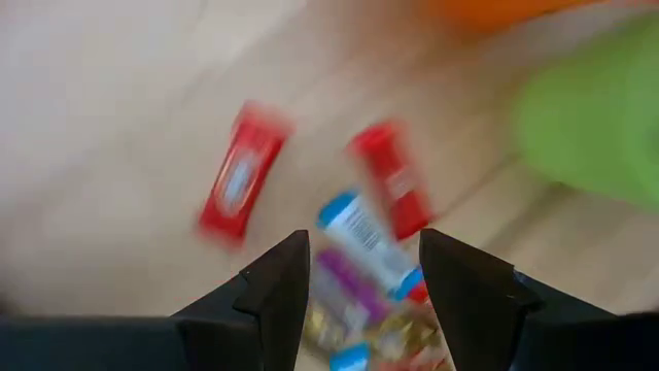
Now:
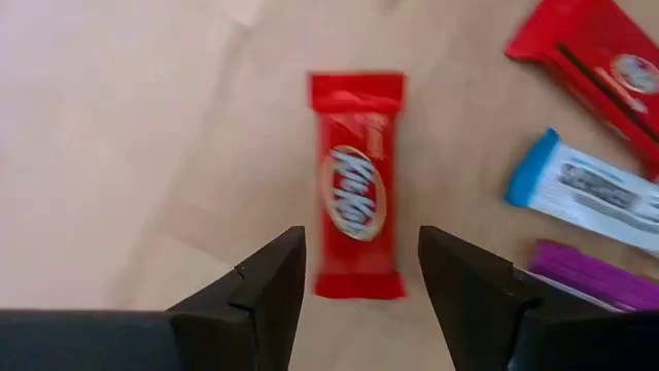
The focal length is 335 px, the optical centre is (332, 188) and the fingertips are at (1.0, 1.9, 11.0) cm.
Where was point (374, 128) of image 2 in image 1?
[266, 147]
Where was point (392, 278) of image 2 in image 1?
[239, 235]
